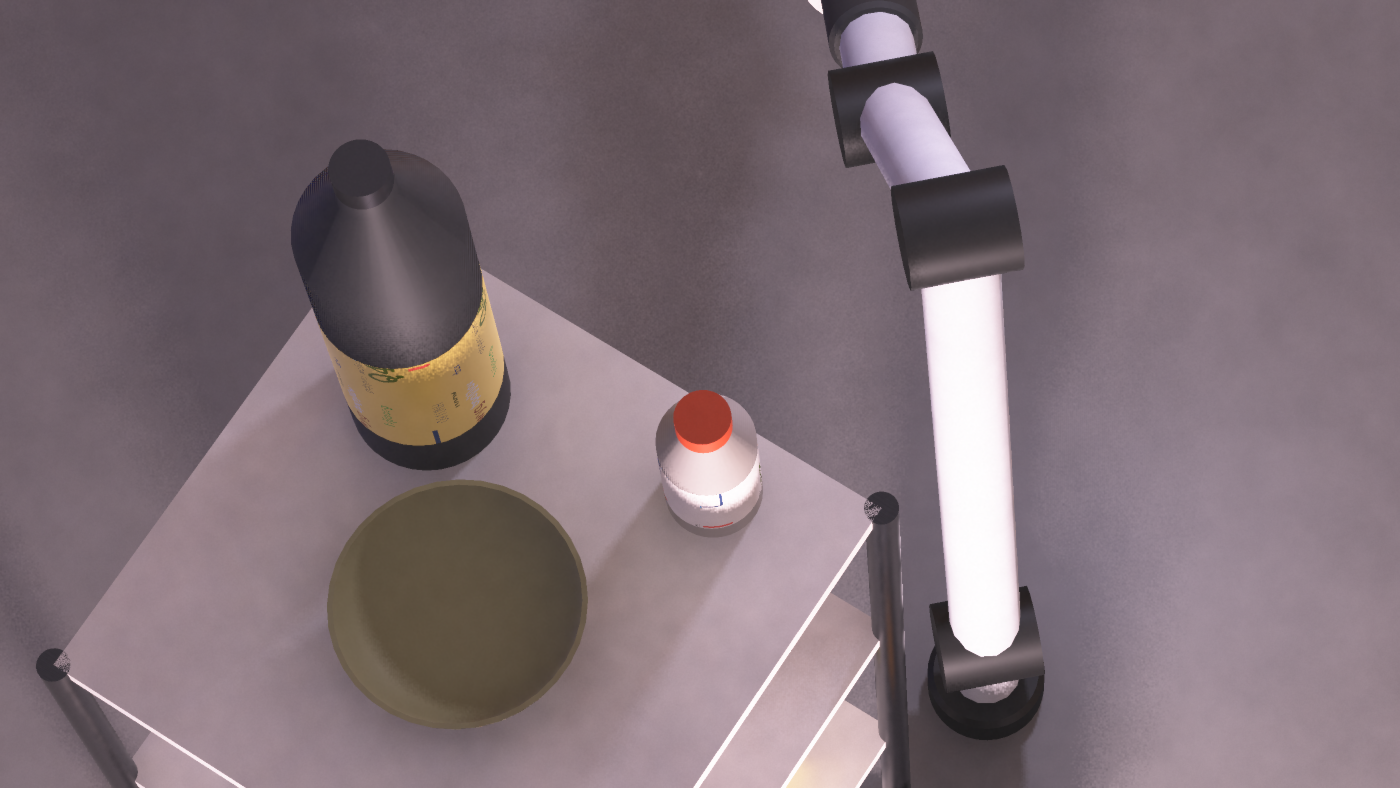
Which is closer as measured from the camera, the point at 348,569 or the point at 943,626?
the point at 348,569

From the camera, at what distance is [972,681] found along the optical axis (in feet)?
9.76

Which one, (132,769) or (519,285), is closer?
(132,769)

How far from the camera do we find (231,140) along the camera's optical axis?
3.26 metres

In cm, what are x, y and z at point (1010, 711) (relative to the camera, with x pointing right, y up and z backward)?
(20.6, -21.1, -304.6)

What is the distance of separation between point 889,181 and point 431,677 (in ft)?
1.42

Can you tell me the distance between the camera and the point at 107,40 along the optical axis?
329.3cm

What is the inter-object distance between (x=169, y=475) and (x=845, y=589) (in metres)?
0.48

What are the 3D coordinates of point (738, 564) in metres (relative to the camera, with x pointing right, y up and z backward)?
(0.021, -0.091, -2.447)

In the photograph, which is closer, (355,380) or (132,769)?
(355,380)

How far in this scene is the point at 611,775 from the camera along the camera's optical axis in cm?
241.0

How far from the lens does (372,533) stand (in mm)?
2429

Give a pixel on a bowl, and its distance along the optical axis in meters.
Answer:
[457,604], 2.443 meters

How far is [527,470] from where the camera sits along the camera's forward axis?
247.2 centimetres

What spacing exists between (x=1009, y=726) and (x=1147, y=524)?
7.08 inches

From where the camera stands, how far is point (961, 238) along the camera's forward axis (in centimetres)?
254.1

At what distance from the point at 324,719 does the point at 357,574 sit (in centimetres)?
7.9

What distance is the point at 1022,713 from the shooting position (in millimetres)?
3047
